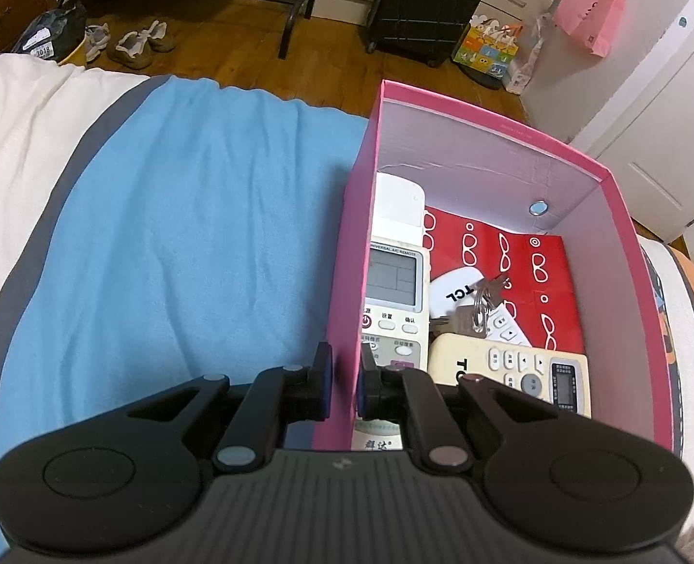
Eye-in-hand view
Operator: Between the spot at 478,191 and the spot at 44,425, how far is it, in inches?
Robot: They're about 14.1in apart.
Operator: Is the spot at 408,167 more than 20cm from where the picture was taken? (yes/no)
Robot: Yes
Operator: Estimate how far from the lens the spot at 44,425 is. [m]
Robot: About 0.154m.
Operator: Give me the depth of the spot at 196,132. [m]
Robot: It's about 0.281m away.
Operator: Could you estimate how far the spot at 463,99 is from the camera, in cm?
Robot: That's 121.9cm.
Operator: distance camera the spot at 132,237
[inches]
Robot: About 8.8in from the camera.
